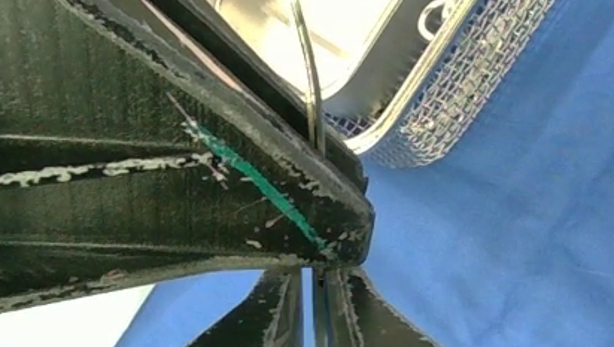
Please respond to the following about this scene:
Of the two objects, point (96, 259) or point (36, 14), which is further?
point (96, 259)

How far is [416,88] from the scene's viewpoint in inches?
8.75

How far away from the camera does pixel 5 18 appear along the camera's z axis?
0.306 ft

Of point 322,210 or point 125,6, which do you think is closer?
point 125,6

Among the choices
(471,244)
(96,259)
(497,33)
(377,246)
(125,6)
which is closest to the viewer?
(125,6)

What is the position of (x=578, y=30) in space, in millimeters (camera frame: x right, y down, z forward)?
(112, -59, 262)

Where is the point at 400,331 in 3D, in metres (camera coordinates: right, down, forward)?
(0.014, 0.023, 0.092)

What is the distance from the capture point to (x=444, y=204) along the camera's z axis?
277 mm

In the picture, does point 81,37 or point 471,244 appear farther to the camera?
point 471,244

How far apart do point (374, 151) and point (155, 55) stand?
16.6cm

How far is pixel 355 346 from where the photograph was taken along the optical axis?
0.091m

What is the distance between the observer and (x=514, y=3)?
0.240 metres

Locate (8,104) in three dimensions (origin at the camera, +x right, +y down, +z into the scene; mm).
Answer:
(-46, -11, 100)

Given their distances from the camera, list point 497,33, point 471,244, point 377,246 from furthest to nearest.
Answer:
point 377,246 → point 471,244 → point 497,33

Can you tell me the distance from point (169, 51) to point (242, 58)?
0.023m

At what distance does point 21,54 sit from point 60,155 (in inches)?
0.65

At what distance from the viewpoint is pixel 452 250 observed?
0.885ft

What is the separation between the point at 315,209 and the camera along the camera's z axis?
0.380 ft

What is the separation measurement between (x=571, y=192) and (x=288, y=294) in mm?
171

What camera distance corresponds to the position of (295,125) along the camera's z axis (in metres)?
0.124

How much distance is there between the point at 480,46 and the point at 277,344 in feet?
0.590

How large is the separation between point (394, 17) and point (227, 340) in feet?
0.632

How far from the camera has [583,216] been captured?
243 millimetres
